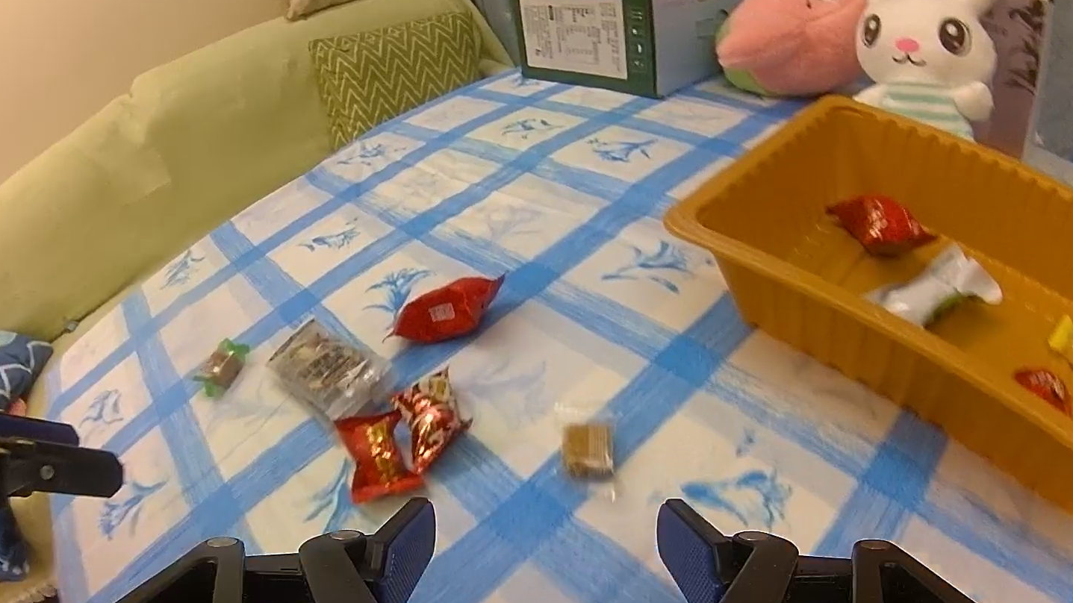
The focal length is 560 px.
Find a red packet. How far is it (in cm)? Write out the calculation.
Location: (444, 313)
Edges: (394, 334), (496, 292)
Span in the image = √((496 - 394)² + (334 - 292)²) = 110 px
True span ≈ 6.0 cm
Depth = focal length · true span / span in the image = 560 · 6.0 / 110 = 30.5 cm
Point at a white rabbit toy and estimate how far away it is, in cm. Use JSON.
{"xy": [926, 50], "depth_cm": 28.4}
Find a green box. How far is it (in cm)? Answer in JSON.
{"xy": [631, 29], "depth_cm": 48.1}
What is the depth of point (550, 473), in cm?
24.1
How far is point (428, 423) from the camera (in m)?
0.251
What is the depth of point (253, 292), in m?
0.388
